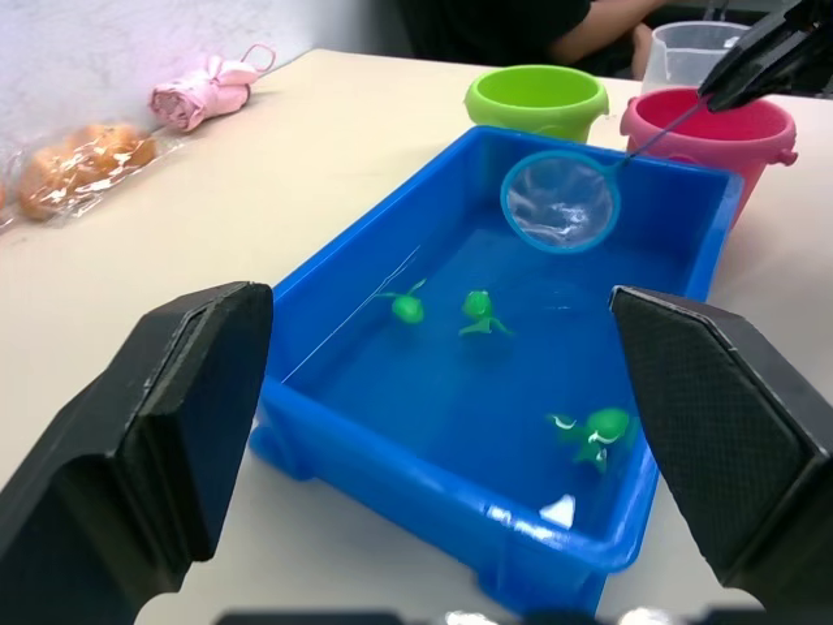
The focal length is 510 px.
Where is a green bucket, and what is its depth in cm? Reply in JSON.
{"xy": [539, 111], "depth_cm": 35.6}
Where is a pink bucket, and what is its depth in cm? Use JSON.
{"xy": [752, 137], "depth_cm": 31.2}
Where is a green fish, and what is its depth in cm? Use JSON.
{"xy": [478, 302], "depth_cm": 31.5}
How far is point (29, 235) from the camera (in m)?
0.461
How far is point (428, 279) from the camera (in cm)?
35.0
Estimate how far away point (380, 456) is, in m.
0.192
